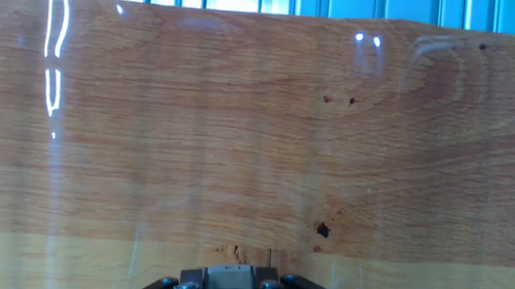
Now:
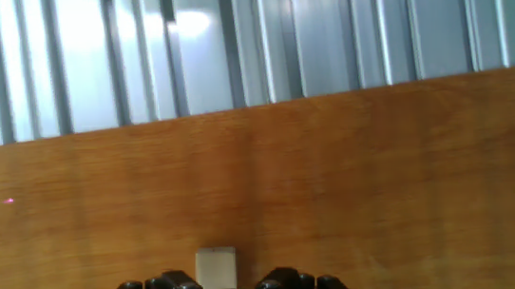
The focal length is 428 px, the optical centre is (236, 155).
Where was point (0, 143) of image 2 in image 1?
out of view
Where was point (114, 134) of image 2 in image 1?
out of view
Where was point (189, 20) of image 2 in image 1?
out of view
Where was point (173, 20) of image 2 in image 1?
out of view
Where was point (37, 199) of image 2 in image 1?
out of view
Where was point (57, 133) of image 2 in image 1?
out of view
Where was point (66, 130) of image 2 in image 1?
out of view
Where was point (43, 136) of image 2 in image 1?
out of view
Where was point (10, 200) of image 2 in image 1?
out of view
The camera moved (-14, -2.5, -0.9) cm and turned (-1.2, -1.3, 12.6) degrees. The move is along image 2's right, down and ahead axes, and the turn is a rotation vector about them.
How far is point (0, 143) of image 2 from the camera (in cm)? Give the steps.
Match in image 1: out of view, so can't triangulate
Estimated depth ≈ 30.6 cm
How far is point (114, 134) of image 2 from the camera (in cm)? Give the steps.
Match in image 1: out of view, so can't triangulate
Estimated depth ≈ 30.5 cm
